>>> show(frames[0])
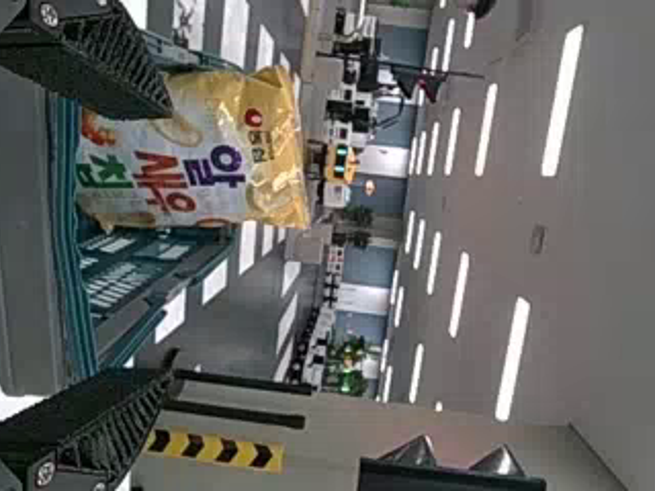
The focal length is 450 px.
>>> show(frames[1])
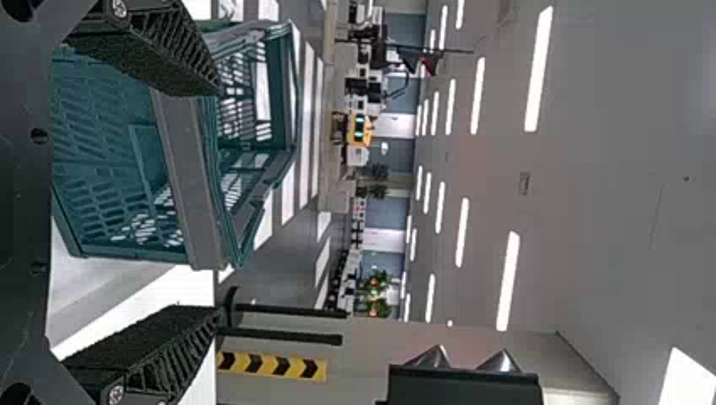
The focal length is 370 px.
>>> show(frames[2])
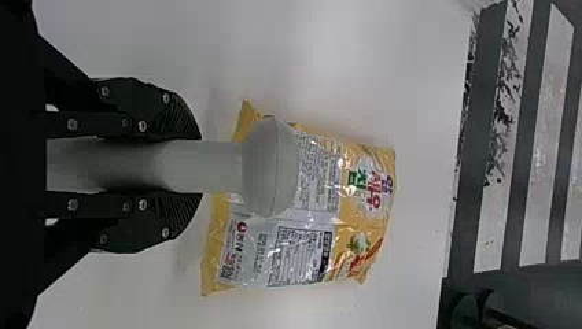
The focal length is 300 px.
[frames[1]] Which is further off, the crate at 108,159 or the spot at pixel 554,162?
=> the spot at pixel 554,162
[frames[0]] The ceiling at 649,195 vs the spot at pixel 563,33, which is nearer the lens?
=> the ceiling at 649,195
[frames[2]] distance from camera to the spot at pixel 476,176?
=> roughly 202 cm
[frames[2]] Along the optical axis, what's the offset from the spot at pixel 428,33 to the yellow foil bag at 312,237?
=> roughly -18 cm
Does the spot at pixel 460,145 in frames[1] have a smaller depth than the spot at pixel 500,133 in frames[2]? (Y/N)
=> N
